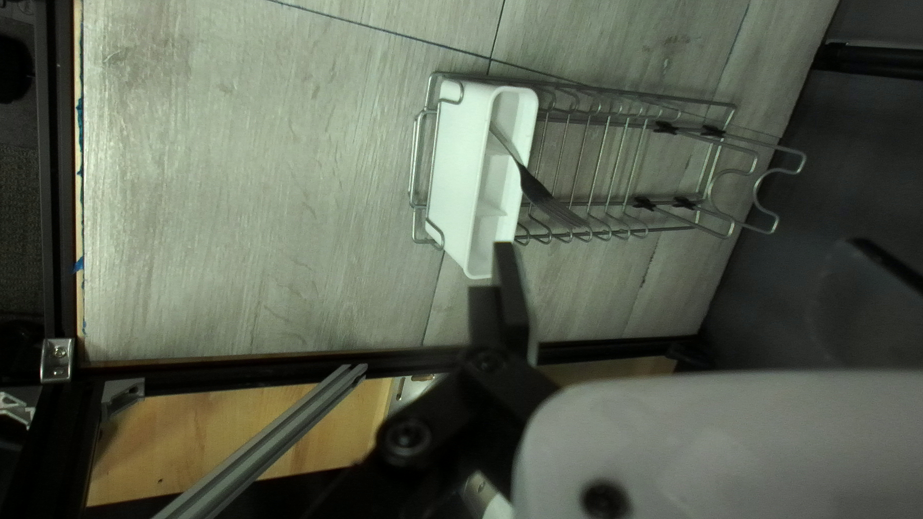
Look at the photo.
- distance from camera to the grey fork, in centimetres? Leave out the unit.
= 40.5
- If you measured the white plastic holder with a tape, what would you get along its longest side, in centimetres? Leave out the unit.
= 15.2
